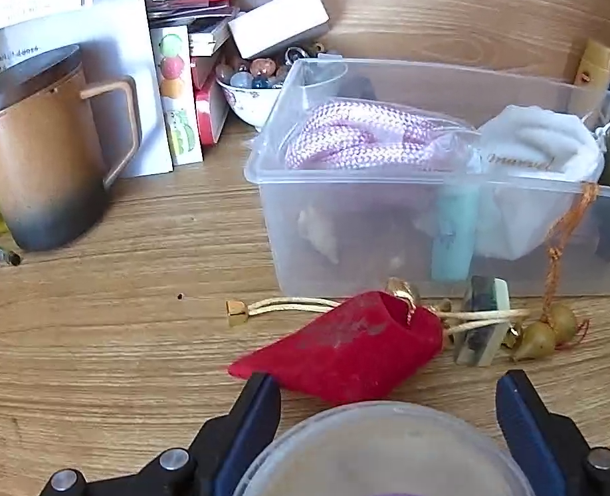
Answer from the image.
Comparing how far the spot at pixel [220, 288] and the spot at pixel [225, 493] are from the camera, the nearer is the spot at pixel [225, 493].
The estimated depth of the spot at pixel [44, 316] from the camera is twenty centimetres.
The segment joining the spot at pixel [411, 129] and the spot at pixel [220, 288] has a length of twelve centimetres.
Of the pair the spot at pixel [411, 129] and the spot at pixel [76, 300], the one farther out is the spot at pixel [76, 300].
The range from the camera to the spot at pixel [89, 314] is twenty centimetres.
Measured from the camera, the spot at pixel [56, 413] is sixteen centimetres away.
A string stretched from the spot at pixel [225, 493] to the spot at pixel [76, 300] would measure eighteen centimetres.
Measured in 3D, the distance from the spot at pixel [56, 413] to the spot at pixel [89, 314] is six centimetres.
